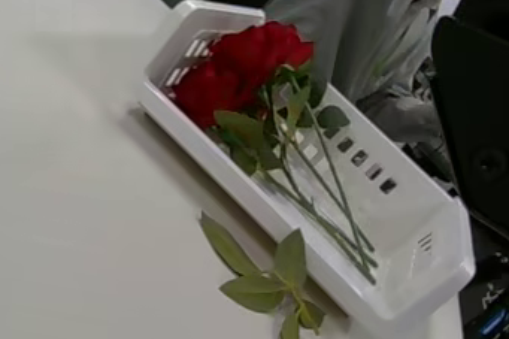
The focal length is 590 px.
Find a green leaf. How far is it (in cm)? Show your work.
Location: (217, 236)
Opposite edges: (202, 218), (249, 274)
Size in the image = √((249 − 202)² + (274 − 218)²) = 73 px
Actual size ≈ 6.4 cm
Distance = focal length × actual size ÷ size in the image = 590 × 6.4 ÷ 73 = 51.7 cm
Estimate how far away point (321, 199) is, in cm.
75.6
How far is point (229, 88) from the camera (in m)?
0.621
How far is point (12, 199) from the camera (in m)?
0.385
